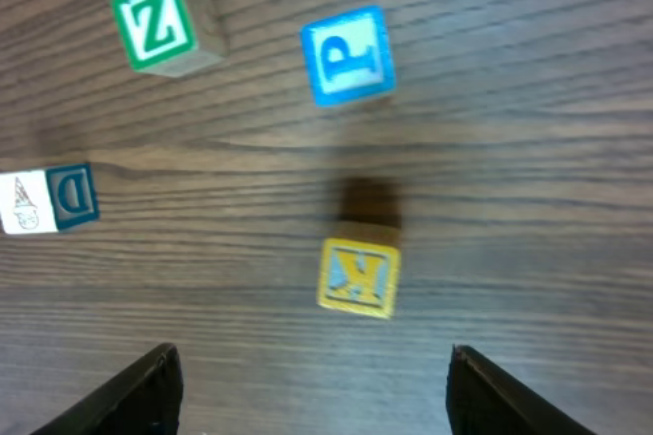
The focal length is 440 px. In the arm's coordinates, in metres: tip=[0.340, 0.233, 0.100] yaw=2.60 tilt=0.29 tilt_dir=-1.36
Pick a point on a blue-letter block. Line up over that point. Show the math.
Blue-letter block: pixel (344, 39)
Where the gripper would land: (352, 259)
Offset right in the picture ≈ -0.005 m
Offset up in the picture ≈ 0.081 m
Picture right, in the arm's axes = (cos(yaw), sin(yaw)) = (cos(2.60), sin(2.60)) = (-0.857, 0.516)
Picture up, in the arm's axes = (-sin(yaw), cos(yaw)) = (-0.516, -0.857)
Move = offset right * picture right + offset up * picture up = -0.005 * (-0.857, 0.516) + 0.081 * (-0.516, -0.857) = (-0.038, -0.072) m
Goal = tip + move = (0.340, 0.233) + (-0.038, -0.072) = (0.302, 0.161) m
Length of the move = sqrt((-0.038)^2 + (-0.072)^2) = 0.081 m
Lined up before moving (within 0.02 m)? 0.081 >= 0.02, so no
